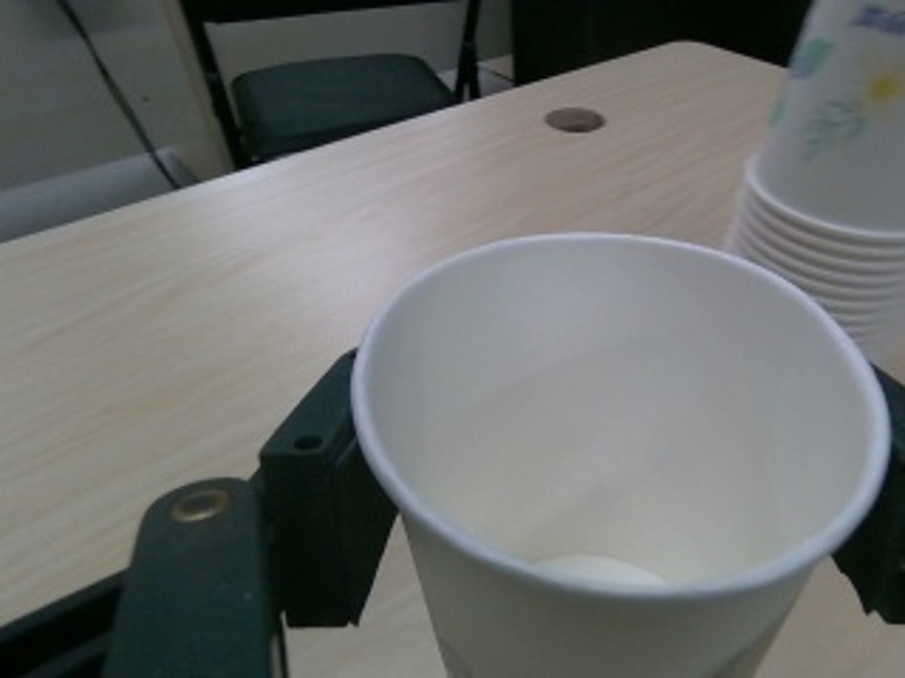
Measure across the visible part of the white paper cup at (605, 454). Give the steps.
Physical size ~ 5.5 cm
Edges: (366, 454), (886, 454)
Size in pixels = 886 - 366 = 520 px
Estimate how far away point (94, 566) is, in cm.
21.1
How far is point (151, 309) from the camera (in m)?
0.313
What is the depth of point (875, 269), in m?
0.199
